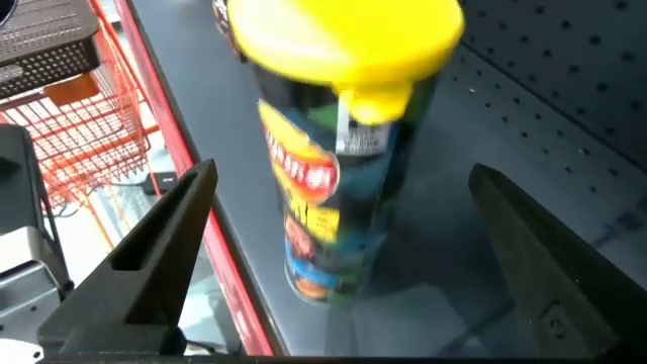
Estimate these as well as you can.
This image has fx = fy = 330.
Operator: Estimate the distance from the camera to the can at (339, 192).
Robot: roughly 12.5cm
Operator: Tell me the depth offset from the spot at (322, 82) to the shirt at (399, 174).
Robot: no shirt visible
